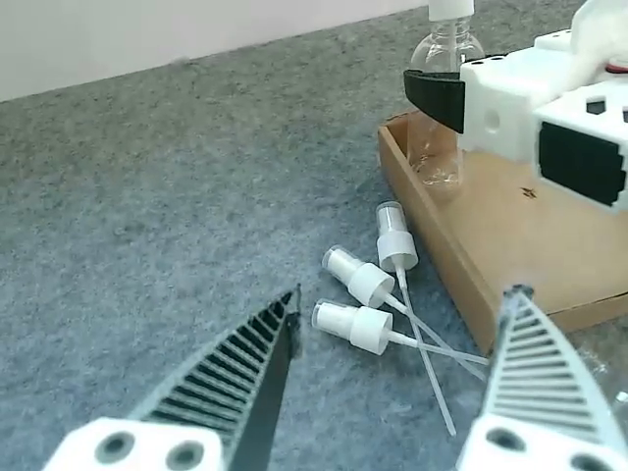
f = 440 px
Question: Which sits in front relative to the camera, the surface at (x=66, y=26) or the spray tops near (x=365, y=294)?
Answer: The spray tops near (x=365, y=294)

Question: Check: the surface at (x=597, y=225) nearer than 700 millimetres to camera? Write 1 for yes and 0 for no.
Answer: 1

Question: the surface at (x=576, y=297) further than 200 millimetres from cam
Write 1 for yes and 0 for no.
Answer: 1

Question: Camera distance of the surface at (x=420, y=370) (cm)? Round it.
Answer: 24 centimetres

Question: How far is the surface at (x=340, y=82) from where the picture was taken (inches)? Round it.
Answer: 15 inches

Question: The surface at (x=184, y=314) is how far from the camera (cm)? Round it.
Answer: 27 centimetres

